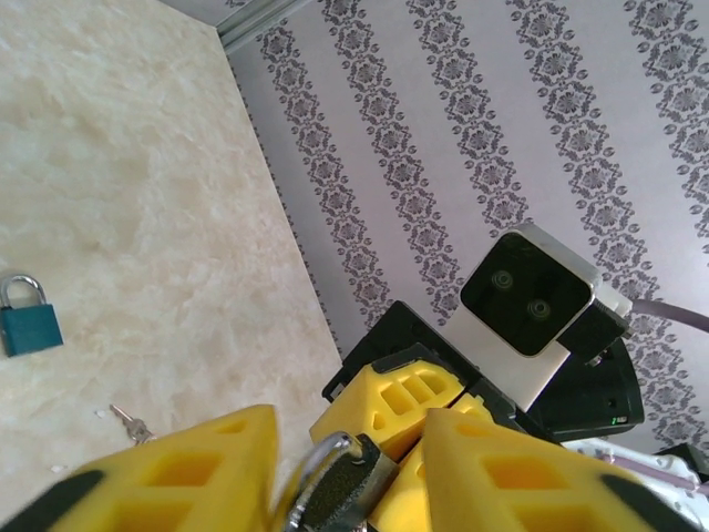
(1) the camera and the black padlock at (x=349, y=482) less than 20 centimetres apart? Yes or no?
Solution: yes
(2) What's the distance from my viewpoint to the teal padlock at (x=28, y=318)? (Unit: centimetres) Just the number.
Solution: 32.7
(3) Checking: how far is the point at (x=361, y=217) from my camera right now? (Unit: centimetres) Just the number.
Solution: 78.7
